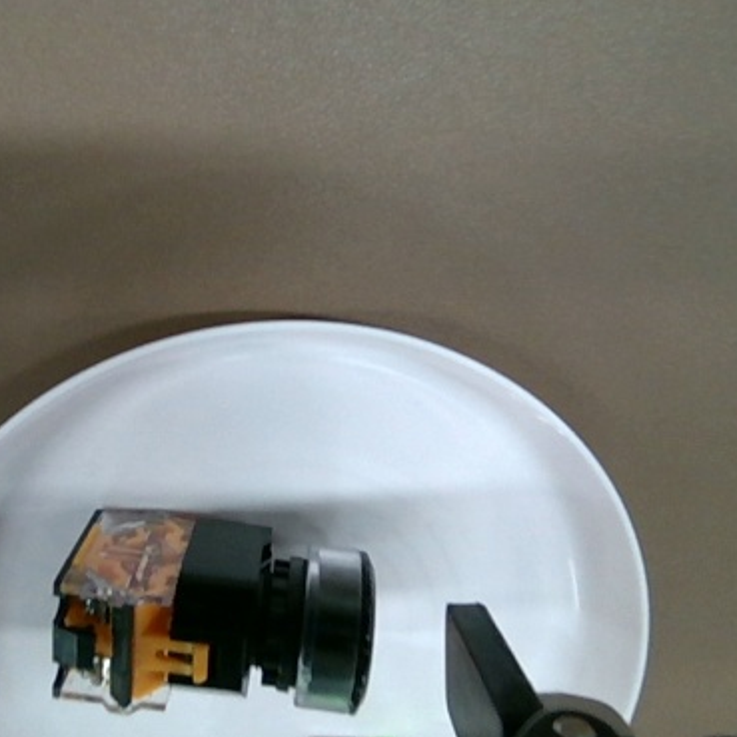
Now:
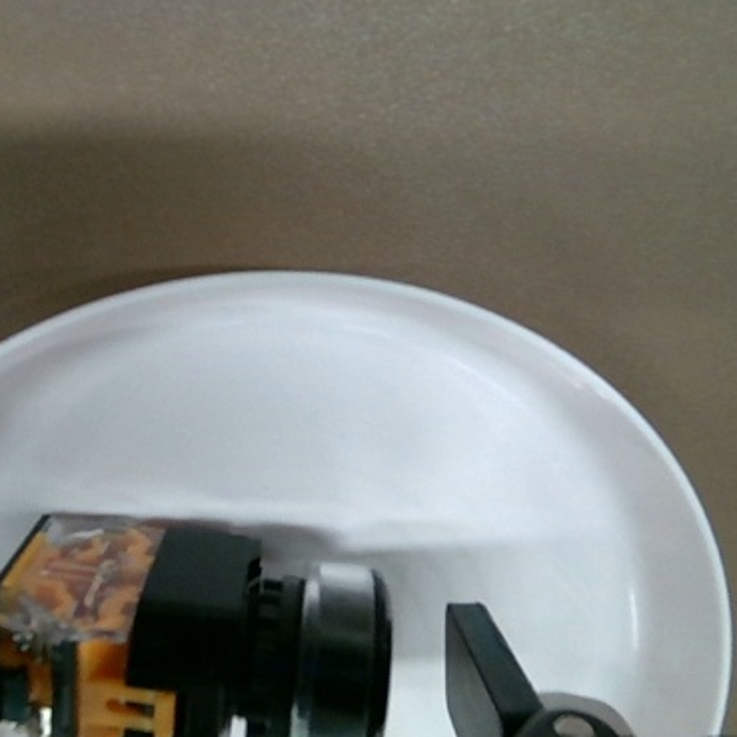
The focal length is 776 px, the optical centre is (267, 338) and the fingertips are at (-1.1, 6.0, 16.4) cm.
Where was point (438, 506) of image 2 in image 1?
[410, 496]
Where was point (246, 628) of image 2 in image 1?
[262, 595]
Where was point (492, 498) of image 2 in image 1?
[455, 489]
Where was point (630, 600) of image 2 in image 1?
[571, 574]
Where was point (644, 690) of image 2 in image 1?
[584, 648]
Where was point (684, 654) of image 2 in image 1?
[613, 624]
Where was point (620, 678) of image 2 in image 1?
[565, 637]
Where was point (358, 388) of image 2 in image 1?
[348, 404]
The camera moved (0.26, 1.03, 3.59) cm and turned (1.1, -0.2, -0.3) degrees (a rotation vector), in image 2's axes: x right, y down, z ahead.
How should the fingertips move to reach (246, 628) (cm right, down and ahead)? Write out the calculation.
In image 1: (262, 595)
Lens distortion: small
With the camera's turn undone = (262, 595) rotated by (-1.1, 0.2, 0.3) degrees = (263, 612)
Shift in x = 263 - 246 = 17 px
Pixels from centre = 263 - 267 = -4 px
Depth = (focal length * move right - pixels from centre * move ahead) / shift = (776 * 0.26 - (-4) * 3.59) / 17 = (201.76 - (-14.36)) / 17 = 216.12 / 17 = 12.7 cm
Right of the camera = (x - centre x) * depth / focal length = (246 - 267) * 12.7 / 776 = -0.3 cm
Down from the camera = (y - centre y) * depth / focal length = (628 - 338) * 12.7 / 776 = 4.7 cm
From the fingertips = (right, down, depth) - fingertips = (-0.3, 4.7, 12.7) - (-1.1, 6.0, 16.4) = (0.8, -1.3, -3.7) cm
Between the fingers? maybe
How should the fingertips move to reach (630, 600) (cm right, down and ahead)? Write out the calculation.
In image 1: (571, 574)
Lens distortion: small
With the camera's turn undone = (571, 574) rotated by (-1.1, 0.2, 0.3) degrees = (575, 592)
Shift in x = 575 - 630 = -55 px
Pixels from centre = 575 - 267 = 308 px
Depth = (focal length * move right - pixels from centre * move ahead) / shift = (776 * 0.26 - 308 * 3.59) / (-55) = (201.76 - 1105.72) / (-55) = -903.96 / (-55) = 16.4 cm
Right of the camera = (x - centre x) * depth / focal length = (630 - 267) * 16.4 / 776 = 7.7 cm
Down from the camera = (y - centre y) * depth / focal length = (600 - 338) * 16.4 / 776 = 5.5 cm
From the fingertips = (right, down, depth) - fingertips = (7.7, 5.5, 16.4) - (-1.1, 6.0, 16.4) = (8.8, -0.5, 0.0) cm
Between the fingers? no
